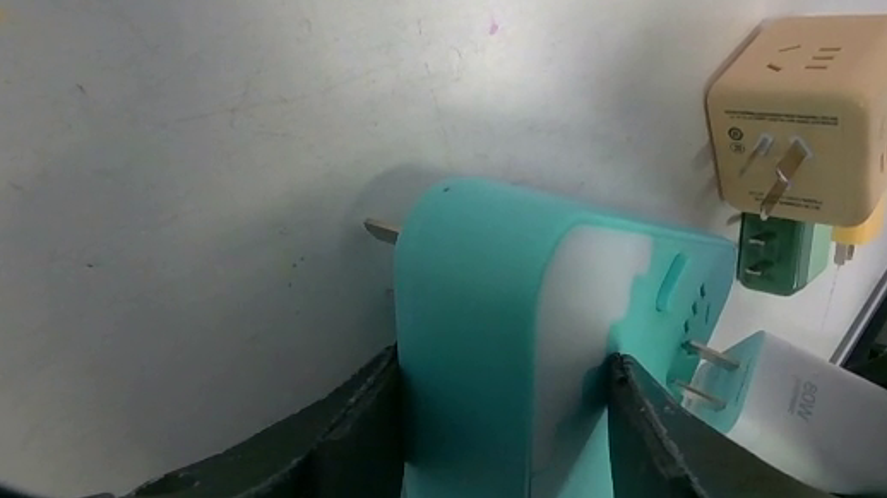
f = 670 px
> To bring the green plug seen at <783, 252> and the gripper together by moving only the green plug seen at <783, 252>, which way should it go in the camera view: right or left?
left
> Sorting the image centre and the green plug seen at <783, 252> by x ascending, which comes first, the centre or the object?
the centre
